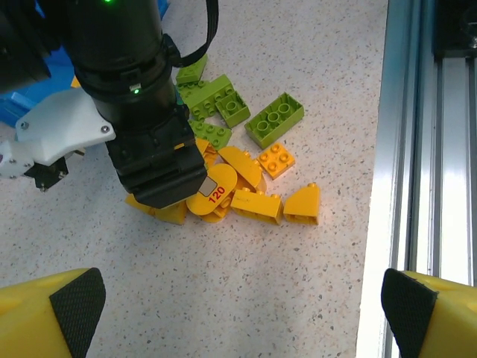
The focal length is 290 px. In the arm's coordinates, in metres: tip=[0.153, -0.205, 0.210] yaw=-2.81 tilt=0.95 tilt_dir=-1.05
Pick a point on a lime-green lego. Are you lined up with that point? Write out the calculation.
Lime-green lego: at (284, 112)
Where the gripper would land if lowered vertically: (299, 307)
Error right in the image: about 0.000 m
Error up in the image: about 0.210 m
Image right, in the arm's axes = (cos(yaw), sin(yaw)) = (cos(-2.81), sin(-2.81)) = (-0.946, -0.326)
Image up, in the arm's axes = (-sin(yaw), cos(yaw)) = (0.326, -0.946)
Move = error right * image right + error up * image up = 0.000 * (-0.946, -0.326) + 0.210 * (0.326, -0.946) = (0.068, -0.199) m
Target = tip + move = (0.153, -0.205) + (0.068, -0.199) = (0.221, -0.404) m
Distance to move = sqrt(0.068^2 + (-0.199)^2) = 0.210 m
Lined up (within 0.02 m)? 0.210 >= 0.02, so no
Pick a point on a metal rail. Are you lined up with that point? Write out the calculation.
Metal rail: at (422, 220)
Where the gripper would land if lowered vertically: (299, 307)
Error right in the image: about 0.119 m
Error up in the image: about 0.073 m
Image right, in the arm's axes = (cos(yaw), sin(yaw)) = (cos(-2.81), sin(-2.81)) = (-0.946, -0.326)
Image up, in the arm's axes = (-sin(yaw), cos(yaw)) = (0.326, -0.946)
Move = error right * image right + error up * image up = 0.119 * (-0.946, -0.326) + 0.073 * (0.326, -0.946) = (-0.089, -0.108) m
Target = tip + move = (0.153, -0.205) + (-0.089, -0.108) = (0.064, -0.313) m
Distance to move = sqrt((-0.089)^2 + (-0.108)^2) = 0.140 m
Lined up (within 0.02 m)? 0.140 >= 0.02, so no
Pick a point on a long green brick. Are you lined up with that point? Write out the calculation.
Long green brick: at (191, 74)
Where the gripper would land if lowered vertically: (299, 307)
Error right in the image: about -0.120 m
Error up in the image: about 0.291 m
Image right, in the arm's axes = (cos(yaw), sin(yaw)) = (cos(-2.81), sin(-2.81)) = (-0.946, -0.326)
Image up, in the arm's axes = (-sin(yaw), cos(yaw)) = (0.326, -0.946)
Move = error right * image right + error up * image up = -0.120 * (-0.946, -0.326) + 0.291 * (0.326, -0.946) = (0.208, -0.236) m
Target = tip + move = (0.153, -0.205) + (0.208, -0.236) = (0.361, -0.441) m
Distance to move = sqrt(0.208^2 + (-0.236)^2) = 0.315 m
Lined up (within 0.02 m)? 0.315 >= 0.02, so no
